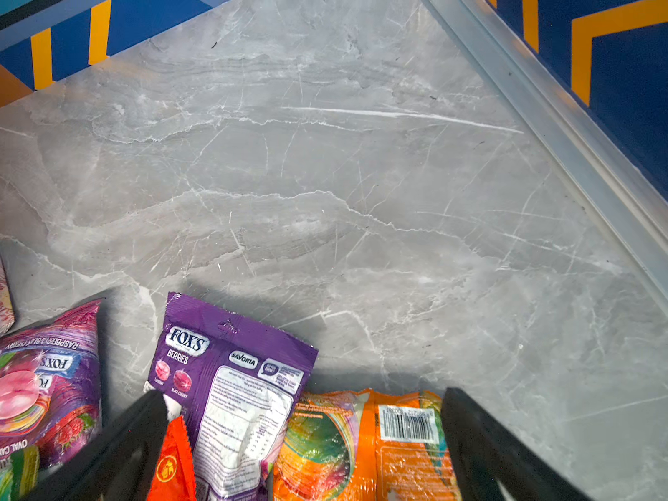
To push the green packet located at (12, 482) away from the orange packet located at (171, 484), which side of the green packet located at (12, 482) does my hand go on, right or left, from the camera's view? right
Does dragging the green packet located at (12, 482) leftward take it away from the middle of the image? yes
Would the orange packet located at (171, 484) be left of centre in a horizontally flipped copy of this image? no
